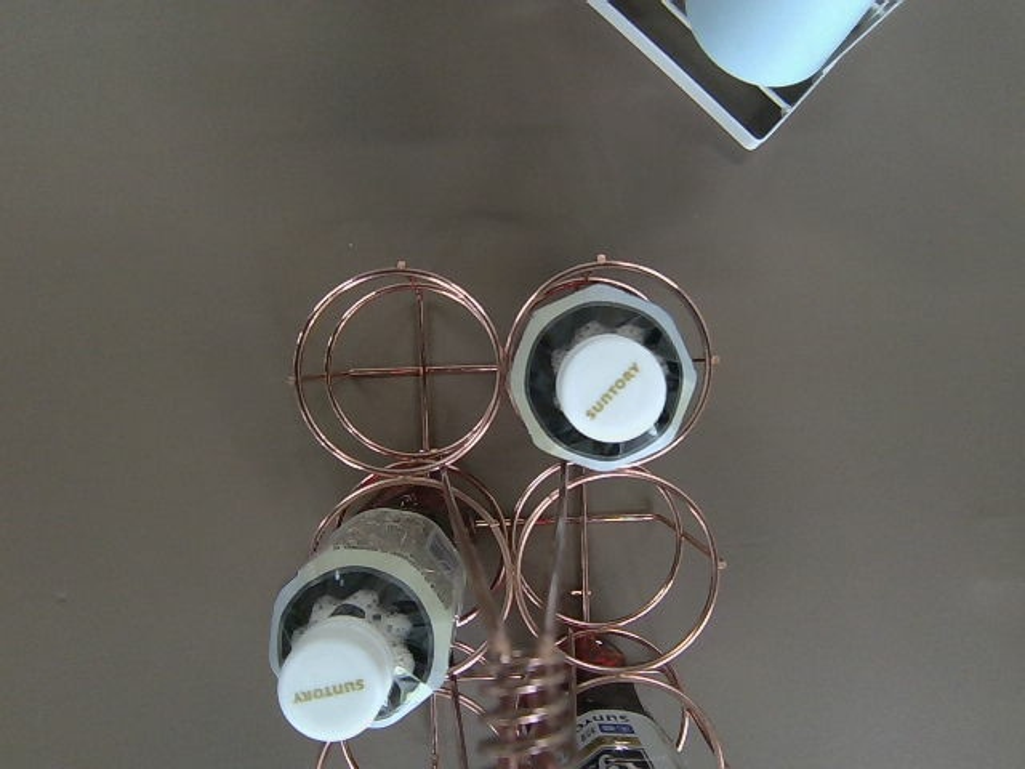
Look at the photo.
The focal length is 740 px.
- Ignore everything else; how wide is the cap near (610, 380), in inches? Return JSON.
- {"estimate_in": 1.2}
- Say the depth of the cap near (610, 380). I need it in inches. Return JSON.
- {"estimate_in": 8.4}
